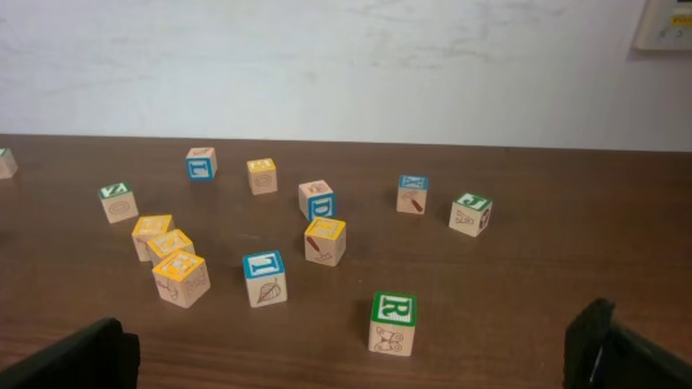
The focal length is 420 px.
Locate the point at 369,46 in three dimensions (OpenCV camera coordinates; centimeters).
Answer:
(3.1, -19.9, 55.6)

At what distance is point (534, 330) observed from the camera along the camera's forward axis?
0.316 metres

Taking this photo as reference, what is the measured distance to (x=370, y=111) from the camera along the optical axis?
60.0 cm

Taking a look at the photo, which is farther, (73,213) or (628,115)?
(628,115)

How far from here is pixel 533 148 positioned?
0.607 metres

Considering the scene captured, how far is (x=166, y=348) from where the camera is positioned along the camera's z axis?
295 mm

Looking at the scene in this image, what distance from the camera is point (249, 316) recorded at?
323 millimetres

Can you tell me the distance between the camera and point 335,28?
54.7 cm

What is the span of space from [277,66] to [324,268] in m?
0.327

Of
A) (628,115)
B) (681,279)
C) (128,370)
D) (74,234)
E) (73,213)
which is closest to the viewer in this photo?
(128,370)

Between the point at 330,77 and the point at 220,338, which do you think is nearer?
the point at 220,338

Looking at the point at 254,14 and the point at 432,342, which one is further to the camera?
the point at 254,14

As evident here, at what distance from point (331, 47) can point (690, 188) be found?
1.561 feet

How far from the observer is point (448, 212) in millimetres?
458

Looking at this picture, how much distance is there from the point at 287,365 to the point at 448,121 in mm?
430

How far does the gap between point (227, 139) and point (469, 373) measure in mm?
482

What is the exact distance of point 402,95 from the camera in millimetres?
586

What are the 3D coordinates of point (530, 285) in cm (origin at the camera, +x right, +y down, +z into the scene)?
(15.8, 7.8, 36.0)

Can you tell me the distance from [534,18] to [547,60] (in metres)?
0.059

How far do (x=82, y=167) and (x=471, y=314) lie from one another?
1.706 ft

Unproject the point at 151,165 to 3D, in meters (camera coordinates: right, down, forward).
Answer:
(-0.266, -0.040, 0.553)

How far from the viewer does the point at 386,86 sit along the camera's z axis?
58.1cm

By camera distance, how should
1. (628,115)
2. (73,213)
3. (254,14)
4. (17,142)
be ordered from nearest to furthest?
(73,213), (254,14), (628,115), (17,142)
